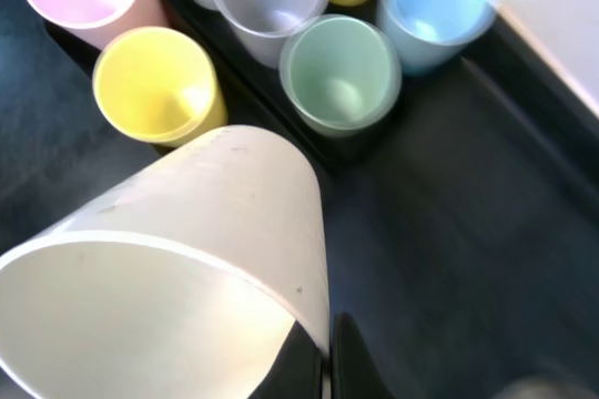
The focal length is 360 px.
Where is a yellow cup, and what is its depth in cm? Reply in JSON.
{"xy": [154, 82], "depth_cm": 26.7}
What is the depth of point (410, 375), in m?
0.322
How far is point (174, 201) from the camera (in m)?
0.078
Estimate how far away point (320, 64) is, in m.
0.286
